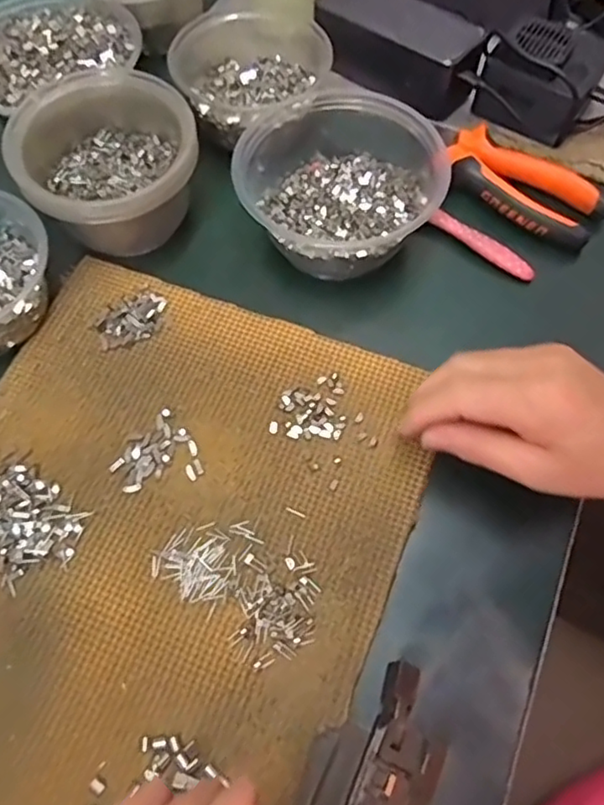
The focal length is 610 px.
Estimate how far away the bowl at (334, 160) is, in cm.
42.2
